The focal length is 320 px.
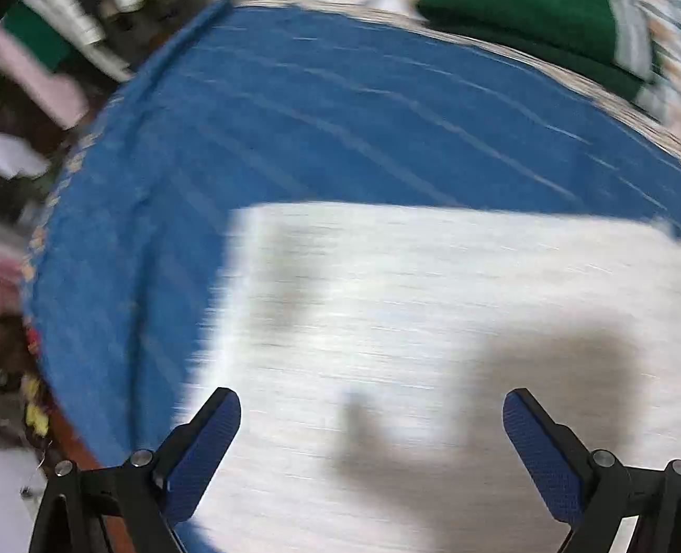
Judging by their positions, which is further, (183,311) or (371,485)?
(183,311)

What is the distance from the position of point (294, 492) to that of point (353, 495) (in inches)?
1.62

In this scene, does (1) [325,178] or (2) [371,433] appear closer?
(2) [371,433]

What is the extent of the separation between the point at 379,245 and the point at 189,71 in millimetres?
412

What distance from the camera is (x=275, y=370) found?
0.21 metres

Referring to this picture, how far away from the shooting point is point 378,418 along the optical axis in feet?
0.62

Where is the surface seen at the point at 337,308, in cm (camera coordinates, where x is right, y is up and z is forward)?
(-0.2, -2.2, 21.9)

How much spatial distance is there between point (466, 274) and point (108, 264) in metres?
0.39

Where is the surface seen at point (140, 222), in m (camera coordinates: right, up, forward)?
(-0.234, 0.066, 0.320)

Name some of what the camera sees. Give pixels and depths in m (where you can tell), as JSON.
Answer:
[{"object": "blue striped cloth", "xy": [315, 114], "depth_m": 0.283}, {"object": "folded green garment", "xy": [529, 14]}, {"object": "white fuzzy garment", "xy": [420, 339], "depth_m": 0.199}]

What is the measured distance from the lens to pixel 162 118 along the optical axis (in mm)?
360

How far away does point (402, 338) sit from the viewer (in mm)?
202

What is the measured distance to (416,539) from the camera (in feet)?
0.50

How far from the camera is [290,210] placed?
253 mm

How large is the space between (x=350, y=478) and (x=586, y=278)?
0.680 ft

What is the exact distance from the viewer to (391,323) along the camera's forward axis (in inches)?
8.14

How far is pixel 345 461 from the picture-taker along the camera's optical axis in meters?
0.18
